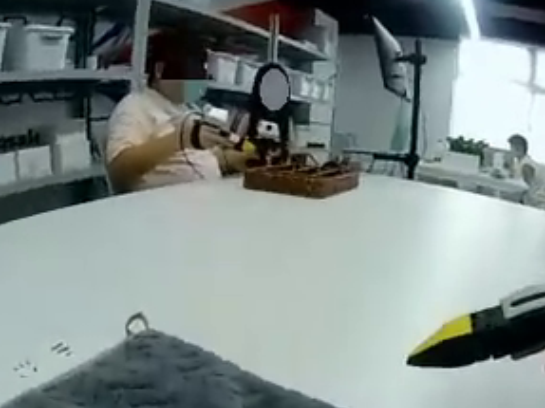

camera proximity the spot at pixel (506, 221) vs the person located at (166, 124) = spot at pixel (506, 221)
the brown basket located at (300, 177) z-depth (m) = 1.2
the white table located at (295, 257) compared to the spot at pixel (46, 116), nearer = white table located at (295, 257)
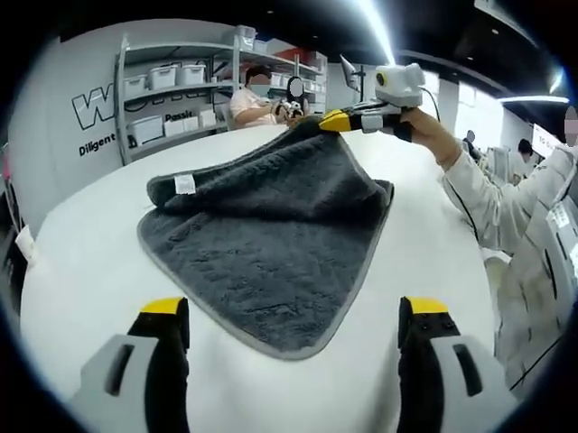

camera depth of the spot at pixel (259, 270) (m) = 0.2
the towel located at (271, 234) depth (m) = 0.2
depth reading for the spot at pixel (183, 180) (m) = 0.3
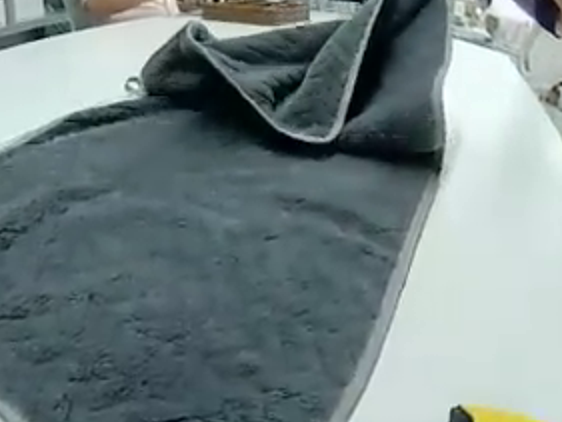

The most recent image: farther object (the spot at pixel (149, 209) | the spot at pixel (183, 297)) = spot at pixel (149, 209)
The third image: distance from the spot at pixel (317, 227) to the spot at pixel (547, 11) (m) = 0.4
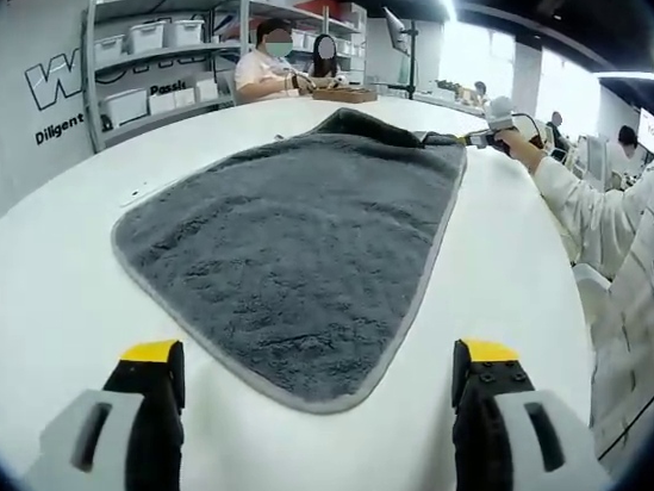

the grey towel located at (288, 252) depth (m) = 0.2
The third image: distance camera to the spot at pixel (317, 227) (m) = 0.3
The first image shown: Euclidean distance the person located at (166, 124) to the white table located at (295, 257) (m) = 0.9
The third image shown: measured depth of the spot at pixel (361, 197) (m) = 0.3
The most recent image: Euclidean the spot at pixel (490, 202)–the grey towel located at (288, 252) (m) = 0.3
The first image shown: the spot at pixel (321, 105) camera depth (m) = 4.8
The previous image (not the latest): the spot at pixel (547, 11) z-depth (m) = 0.4
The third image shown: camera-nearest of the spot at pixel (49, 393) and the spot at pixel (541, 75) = spot at pixel (49, 393)
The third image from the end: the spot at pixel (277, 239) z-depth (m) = 0.2
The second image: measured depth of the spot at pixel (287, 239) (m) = 0.2
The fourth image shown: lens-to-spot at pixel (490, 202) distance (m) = 0.3
